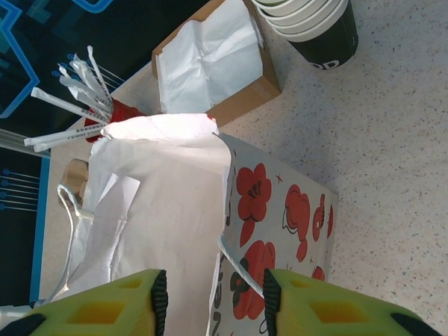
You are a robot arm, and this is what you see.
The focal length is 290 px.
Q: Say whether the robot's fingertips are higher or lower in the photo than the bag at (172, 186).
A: lower
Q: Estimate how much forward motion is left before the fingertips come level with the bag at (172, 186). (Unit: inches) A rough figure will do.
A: 6 in
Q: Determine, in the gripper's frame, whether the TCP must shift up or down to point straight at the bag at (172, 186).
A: down
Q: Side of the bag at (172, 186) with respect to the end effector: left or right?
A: left
